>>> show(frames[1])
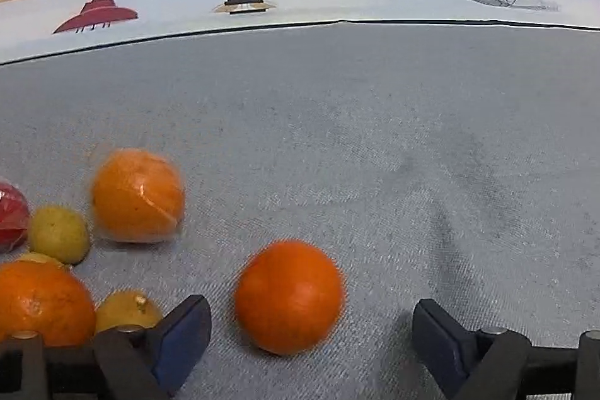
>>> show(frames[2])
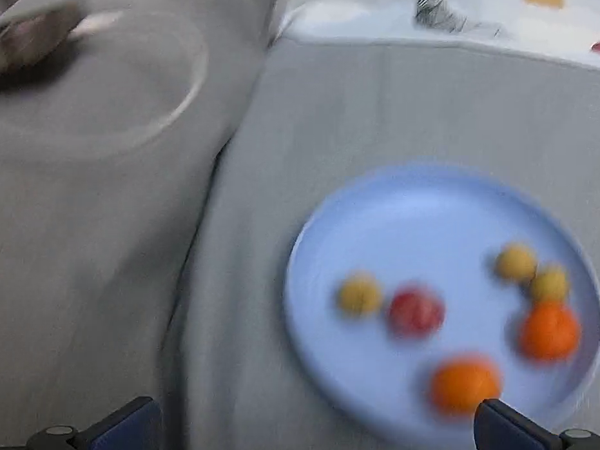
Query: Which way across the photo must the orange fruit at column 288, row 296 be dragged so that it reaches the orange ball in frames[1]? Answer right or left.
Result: left
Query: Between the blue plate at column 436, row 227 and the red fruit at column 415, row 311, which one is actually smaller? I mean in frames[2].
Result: red fruit
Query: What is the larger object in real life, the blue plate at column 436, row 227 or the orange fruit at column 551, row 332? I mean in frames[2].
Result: blue plate
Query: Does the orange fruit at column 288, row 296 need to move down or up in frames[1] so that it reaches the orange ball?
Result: up
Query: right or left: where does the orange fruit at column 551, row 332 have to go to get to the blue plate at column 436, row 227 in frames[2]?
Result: left
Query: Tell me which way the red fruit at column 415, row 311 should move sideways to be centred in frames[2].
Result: left
